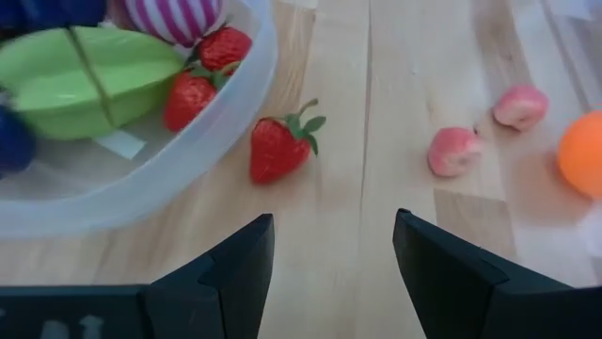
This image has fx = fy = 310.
If this photo were printed mirror-reversed across a two-page spread, which page would the round orange toy fruit located at (579, 150) be on, right or left?
left
Trimming the image upward from its lower edge, which of the round orange toy fruit located at (579, 150) or the red strawberry located at (224, 46) is the last to be trimmed off?
the red strawberry
If the red strawberry located at (224, 46) should be pushed away from the round orange toy fruit located at (579, 150), do the fingers go on its left or right side in the camera image?
right
